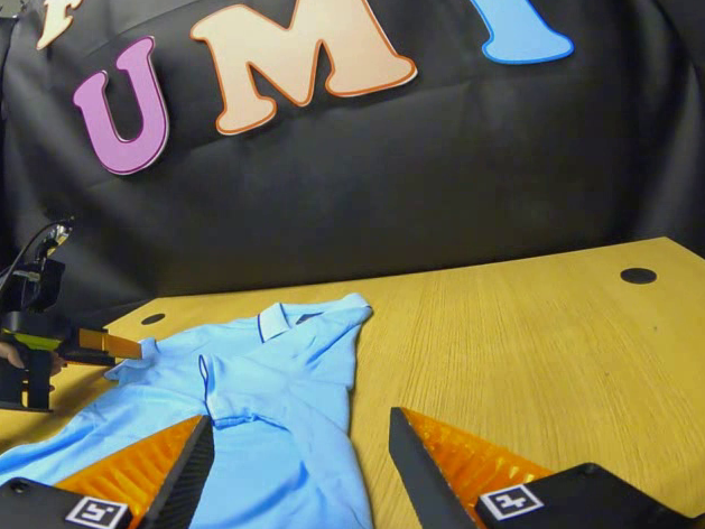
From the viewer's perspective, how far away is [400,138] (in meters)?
0.54

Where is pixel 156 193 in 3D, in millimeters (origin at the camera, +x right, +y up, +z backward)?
(-394, 167, -638)

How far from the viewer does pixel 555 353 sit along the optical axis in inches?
11.93

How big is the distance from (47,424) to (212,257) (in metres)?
0.48

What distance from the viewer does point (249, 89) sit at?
0.54 metres

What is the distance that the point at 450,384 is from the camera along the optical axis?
30.1 cm

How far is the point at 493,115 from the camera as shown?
0.50m

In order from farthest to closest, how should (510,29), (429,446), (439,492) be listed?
(510,29), (429,446), (439,492)

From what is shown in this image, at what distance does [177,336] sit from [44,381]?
0.25 metres

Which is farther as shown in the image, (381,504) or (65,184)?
(65,184)

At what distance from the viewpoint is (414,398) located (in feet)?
0.97

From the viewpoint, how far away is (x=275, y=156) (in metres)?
0.58

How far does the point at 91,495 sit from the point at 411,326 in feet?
1.28

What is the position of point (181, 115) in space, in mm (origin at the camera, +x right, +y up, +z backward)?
(-317, 326, -574)

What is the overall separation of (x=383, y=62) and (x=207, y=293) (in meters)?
0.61

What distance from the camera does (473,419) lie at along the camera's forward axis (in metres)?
0.25

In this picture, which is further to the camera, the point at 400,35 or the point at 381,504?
the point at 400,35

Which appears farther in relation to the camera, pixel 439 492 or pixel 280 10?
pixel 280 10

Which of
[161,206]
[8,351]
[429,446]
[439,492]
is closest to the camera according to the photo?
[439,492]

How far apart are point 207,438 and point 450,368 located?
0.26 metres

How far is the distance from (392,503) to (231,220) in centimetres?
59.0

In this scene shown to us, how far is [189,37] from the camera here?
518 mm

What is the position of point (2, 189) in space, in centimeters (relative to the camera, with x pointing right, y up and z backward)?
(-102.5, 26.1, -66.0)
